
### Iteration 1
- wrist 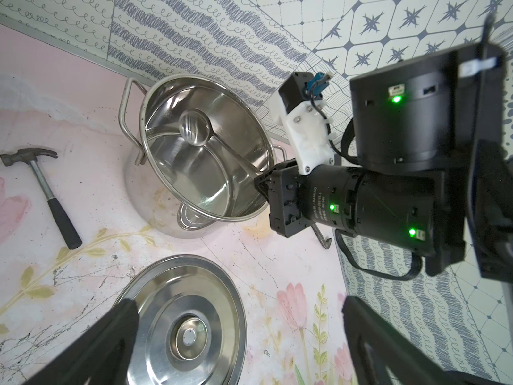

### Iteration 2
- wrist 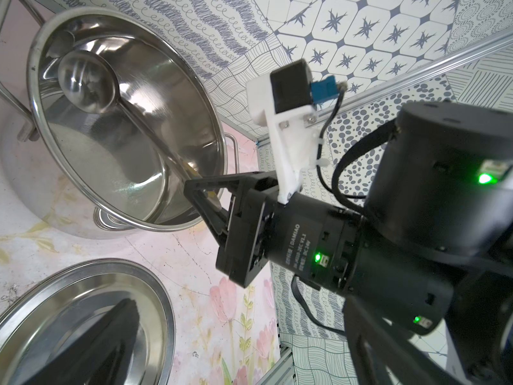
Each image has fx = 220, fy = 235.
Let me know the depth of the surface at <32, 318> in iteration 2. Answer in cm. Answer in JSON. {"estimate_cm": 24.4}
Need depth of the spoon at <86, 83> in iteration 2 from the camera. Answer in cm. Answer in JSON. {"estimate_cm": 26.4}
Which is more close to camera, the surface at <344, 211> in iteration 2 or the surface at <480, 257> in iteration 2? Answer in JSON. {"estimate": "surface at <480, 257> in iteration 2"}
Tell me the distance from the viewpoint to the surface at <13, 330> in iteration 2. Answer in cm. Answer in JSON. {"estimate_cm": 22.9}
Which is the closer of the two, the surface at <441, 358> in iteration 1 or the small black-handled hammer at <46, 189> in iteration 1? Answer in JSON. {"estimate": "small black-handled hammer at <46, 189> in iteration 1"}
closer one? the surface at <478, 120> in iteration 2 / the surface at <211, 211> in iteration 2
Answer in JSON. {"estimate": "surface at <478, 120> in iteration 2"}
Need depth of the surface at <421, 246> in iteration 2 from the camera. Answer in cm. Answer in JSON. {"estimate_cm": 11.7}
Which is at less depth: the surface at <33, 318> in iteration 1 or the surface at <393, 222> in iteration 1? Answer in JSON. {"estimate": "surface at <393, 222> in iteration 1"}
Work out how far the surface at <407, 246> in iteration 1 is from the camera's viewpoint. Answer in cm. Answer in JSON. {"estimate_cm": 16.1}
